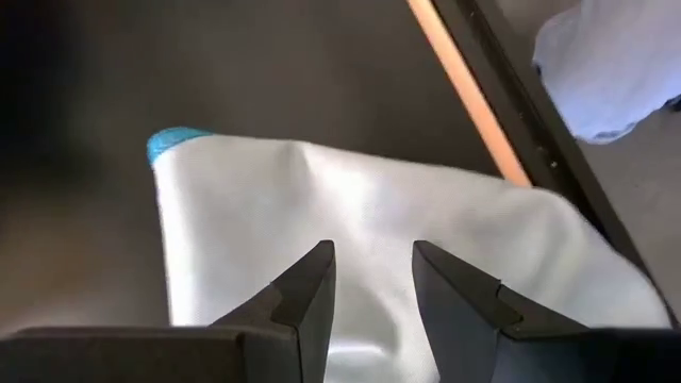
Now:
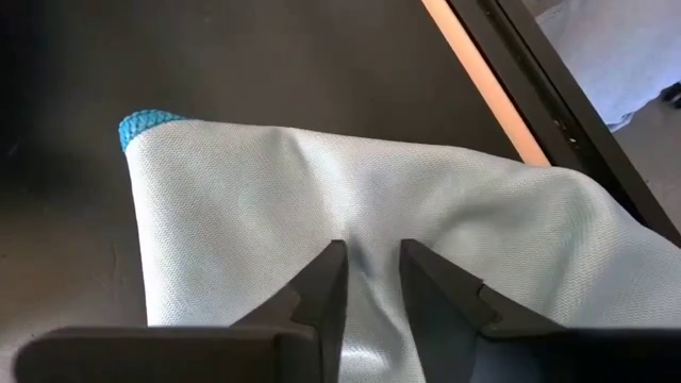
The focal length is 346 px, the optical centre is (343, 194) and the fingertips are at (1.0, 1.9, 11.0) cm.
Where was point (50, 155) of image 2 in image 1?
[72, 152]
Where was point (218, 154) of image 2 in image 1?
[237, 167]
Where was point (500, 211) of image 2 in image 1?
[483, 226]
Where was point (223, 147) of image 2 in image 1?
[242, 161]
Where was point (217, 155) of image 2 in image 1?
[236, 168]
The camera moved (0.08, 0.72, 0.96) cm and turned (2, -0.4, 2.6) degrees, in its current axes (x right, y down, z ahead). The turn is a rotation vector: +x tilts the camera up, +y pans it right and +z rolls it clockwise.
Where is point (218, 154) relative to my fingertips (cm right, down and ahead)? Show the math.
Match in image 1: (237, 167)
Lens distortion: small
With the camera's turn undone = (237, 167) rotated by (-2, 0.4, -2.6) degrees = (239, 184)
Shift in y = 184 - 154 = 30 px
Pixels from centre = 184 - 194 = -10 px
Depth = (focal length · move down - pixels from centre · move ahead) / shift = (346 · 0.72 - (-10) · 0.96) / 30 = (249.12 - (-9.6)) / 30 = 258.72 / 30 = 8.6 cm
Right of the camera = (x - centre x) · depth / focal length = (218 - 343) · 8.6 / 346 = -3.1 cm
Down from the camera = (y - centre y) · depth / focal length = (154 - 194) · 8.6 / 346 = -1.0 cm
From the fingertips = (right, down, depth) - fingertips = (-3.1, -1.0, 8.6) - (1.0, 1.9, 11.0) = (-4.1, -2.9, -2.4) cm
Between the fingers? no
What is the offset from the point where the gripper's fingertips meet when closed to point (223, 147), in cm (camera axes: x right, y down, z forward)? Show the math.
Match in image 1: (242, 161)
Lens distortion: small
With the camera's turn undone = (242, 161) rotated by (-2, 0.4, -2.6) degrees = (244, 178)
Shift in y = 178 - 147 = 31 px
Pixels from centre = 178 - 194 = -16 px
Depth = (focal length · move down - pixels from centre · move ahead) / shift = (346 · 0.72 - (-16) · 0.96) / 31 = (249.12 - (-15.36)) / 31 = 264.48 / 31 = 8.5 cm
Right of the camera = (x - centre x) · depth / focal length = (223 - 343) · 8.5 / 346 = -2.9 cm
Down from the camera = (y - centre y) · depth / focal length = (147 - 194) · 8.5 / 346 = -1.2 cm
From the fingertips = (right, down, depth) - fingertips = (-2.9, -1.2, 8.5) - (1.0, 1.9, 11.0) = (-3.9, -3.1, -2.5) cm
Between the fingers? no
